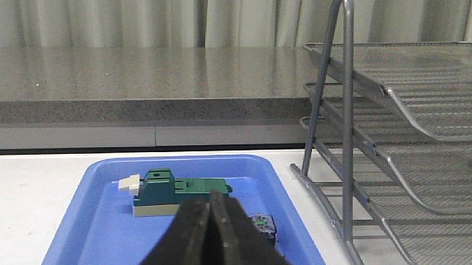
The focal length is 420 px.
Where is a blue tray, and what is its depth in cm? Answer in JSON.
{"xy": [100, 243], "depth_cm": 47.1}
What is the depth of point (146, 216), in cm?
52.3
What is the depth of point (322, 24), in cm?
135.8
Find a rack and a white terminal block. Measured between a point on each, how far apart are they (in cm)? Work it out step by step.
Rack: pixel (402, 102), depth ≈ 36.2 cm
White terminal block: pixel (131, 183), depth ≈ 52.3 cm
Difference across the image ≈ 27.8 cm
Depth difference = 52.3 - 36.2 = 16.1 cm
Distance = √(difference across the image² + depth difference²) = √(27.8² + 16.1²) = 32.1 cm
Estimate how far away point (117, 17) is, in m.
1.316
